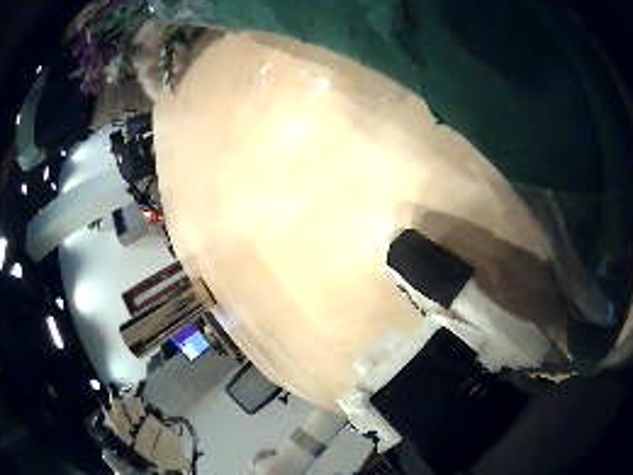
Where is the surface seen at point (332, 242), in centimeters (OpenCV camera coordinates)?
(0.9, 0.3, 10.6)

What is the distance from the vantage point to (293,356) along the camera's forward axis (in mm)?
256

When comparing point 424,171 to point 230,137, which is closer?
point 424,171

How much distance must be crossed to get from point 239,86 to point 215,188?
4.16 inches

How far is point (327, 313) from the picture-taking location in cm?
14.1

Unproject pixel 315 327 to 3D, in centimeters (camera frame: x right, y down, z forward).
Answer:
(-0.2, 8.4, 16.4)

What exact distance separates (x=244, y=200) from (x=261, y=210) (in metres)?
0.02

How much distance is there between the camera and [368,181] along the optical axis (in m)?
0.08

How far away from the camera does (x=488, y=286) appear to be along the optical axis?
2.32 inches

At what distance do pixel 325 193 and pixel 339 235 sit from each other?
0.02m

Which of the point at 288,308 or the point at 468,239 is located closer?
the point at 468,239

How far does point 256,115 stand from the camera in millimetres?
101

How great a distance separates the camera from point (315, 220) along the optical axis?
10.7 centimetres

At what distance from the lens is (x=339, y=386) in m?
0.20

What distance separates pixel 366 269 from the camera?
99mm

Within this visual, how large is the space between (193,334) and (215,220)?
221.0cm

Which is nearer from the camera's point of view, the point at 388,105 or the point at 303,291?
the point at 388,105

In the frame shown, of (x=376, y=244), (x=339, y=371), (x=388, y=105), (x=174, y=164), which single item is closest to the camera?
(x=388, y=105)

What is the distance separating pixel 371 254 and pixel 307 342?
152 mm

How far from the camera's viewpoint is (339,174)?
0.09 metres

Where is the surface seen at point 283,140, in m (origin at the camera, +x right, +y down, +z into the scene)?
(-0.019, -0.055, 0.097)

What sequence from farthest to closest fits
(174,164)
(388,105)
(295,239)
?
(174,164)
(295,239)
(388,105)
